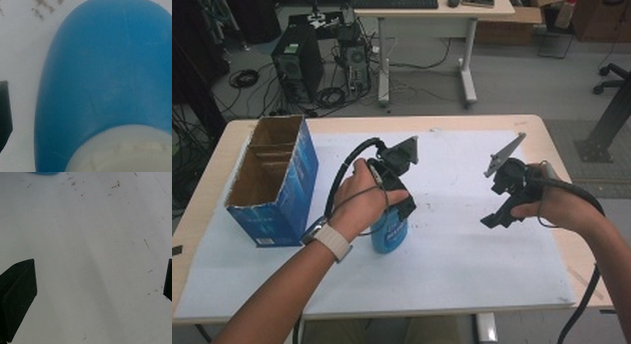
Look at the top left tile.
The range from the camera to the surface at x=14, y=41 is 22 cm.
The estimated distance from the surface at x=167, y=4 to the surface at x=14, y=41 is 15 cm.
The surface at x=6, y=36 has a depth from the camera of 22 cm.
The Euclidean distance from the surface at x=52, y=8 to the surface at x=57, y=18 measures 1 cm.
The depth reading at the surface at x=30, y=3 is 21 cm.
